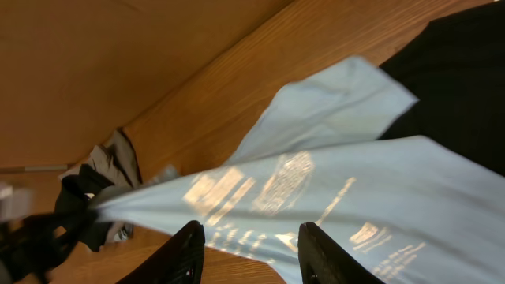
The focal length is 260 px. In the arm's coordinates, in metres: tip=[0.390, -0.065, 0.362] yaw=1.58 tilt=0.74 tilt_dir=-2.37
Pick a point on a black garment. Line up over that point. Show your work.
Black garment: pixel (447, 66)
Where the gripper would land: (374, 178)
Gap right in the image ≈ 0.101 m
Gap up in the image ≈ 0.164 m
Image right, in the arm's axes = (cos(yaw), sin(yaw)) = (cos(1.58), sin(1.58)) = (-0.009, 1.000)
Image up, in the arm's axes = (-sin(yaw), cos(yaw)) = (-1.000, -0.009)
Move = gap right × image right + gap up × image up = 0.101 × (-0.009, 1.000) + 0.164 × (-1.000, -0.009) = (-0.165, 0.100) m
New position = tip + move = (0.390, -0.065) + (-0.165, 0.100) = (0.225, 0.035) m
Length of the move = √((-0.165)² + 0.100²) = 0.193 m
Lined up to begin with (within 0.02 m)? 0.193 ≥ 0.02, so no
